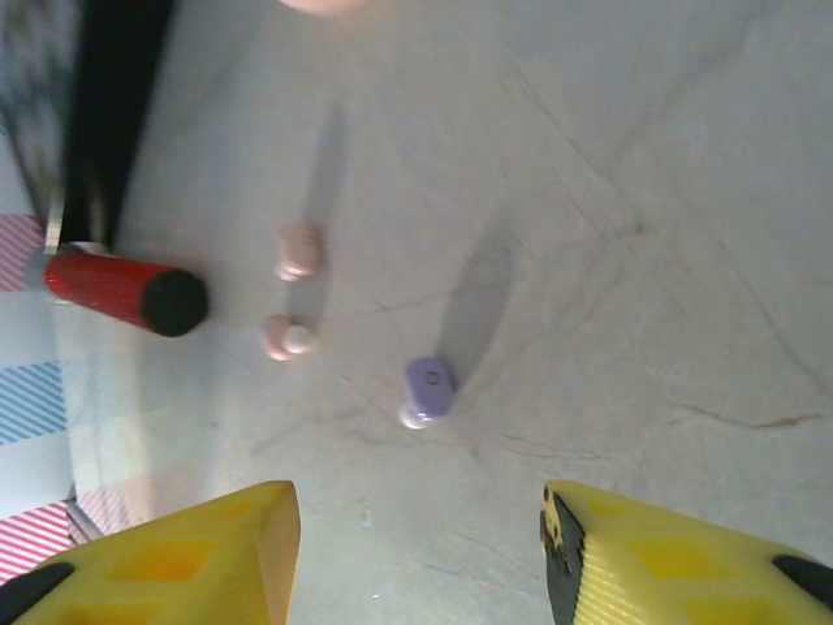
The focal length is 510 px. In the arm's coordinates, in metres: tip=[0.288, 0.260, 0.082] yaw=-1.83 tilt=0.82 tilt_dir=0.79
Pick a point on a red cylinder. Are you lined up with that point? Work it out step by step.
Red cylinder: pixel (122, 289)
Spot straight below the gripper: (586, 420)
Gap right in the image ≈ -0.254 m
Gap up in the image ≈ 0.034 m
Image right, in the arm's axes = (cos(yaw), sin(yaw)) = (cos(-1.83), sin(-1.83)) = (-0.256, -0.967)
Image up, in the arm's axes = (-sin(yaw), cos(yaw)) = (0.967, -0.256)
Move = gap right × image right + gap up × image up = -0.254 × (-0.256, -0.967) + 0.034 × (0.967, -0.256) = (0.098, 0.237) m
Goal = tip + move = (0.288, 0.260) + (0.098, 0.237) = (0.386, 0.497) m
Length of the move = √(0.098² + 0.237²) = 0.256 m
Lined up (within 0.02 m)? 0.256 ≥ 0.02, so no
